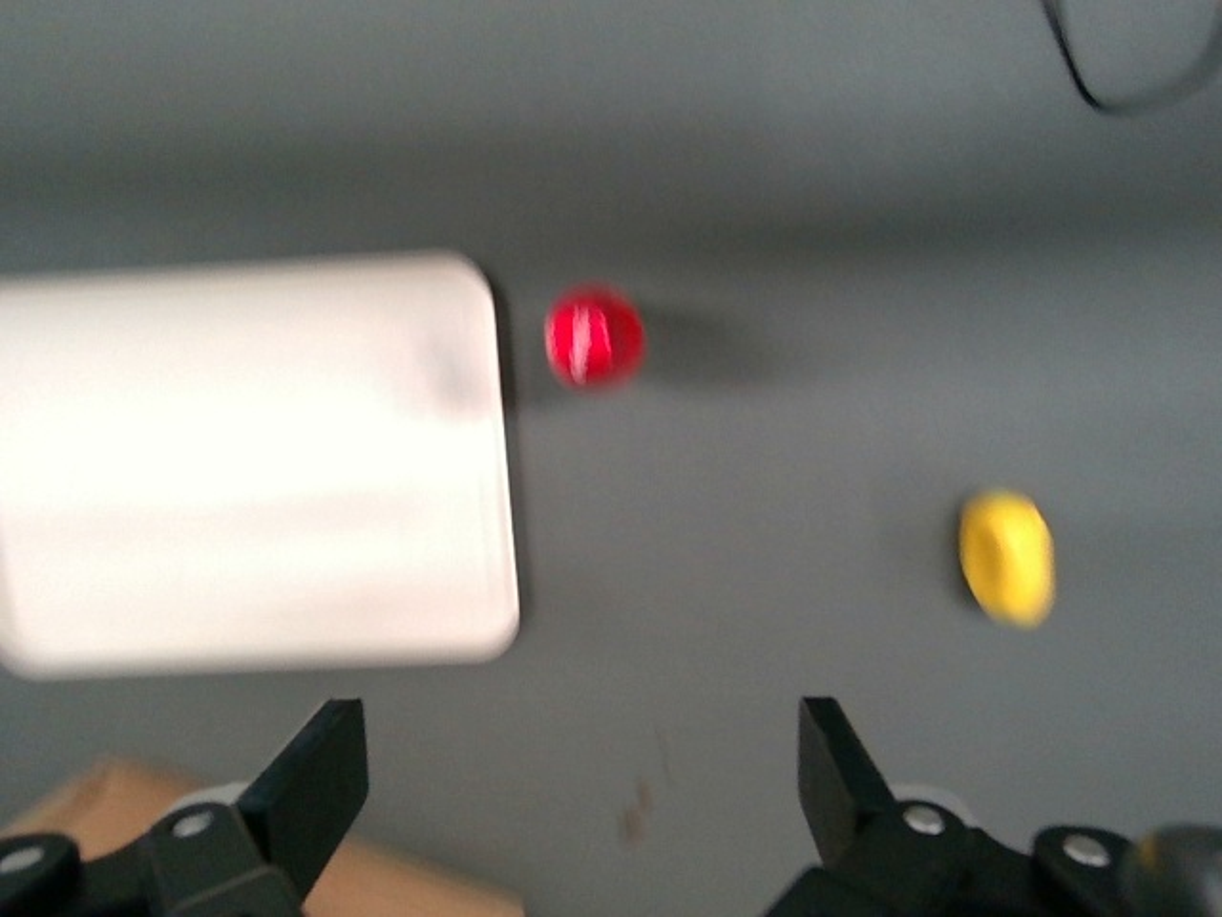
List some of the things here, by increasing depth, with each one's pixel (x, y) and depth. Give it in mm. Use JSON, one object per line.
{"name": "red ball", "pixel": [592, 337], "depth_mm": 310}
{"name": "yellow plastic object", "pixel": [1005, 543], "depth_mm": 465}
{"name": "brown cardboard box", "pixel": [105, 809], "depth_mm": 496}
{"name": "white rectangular tray", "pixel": [304, 463], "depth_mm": 498}

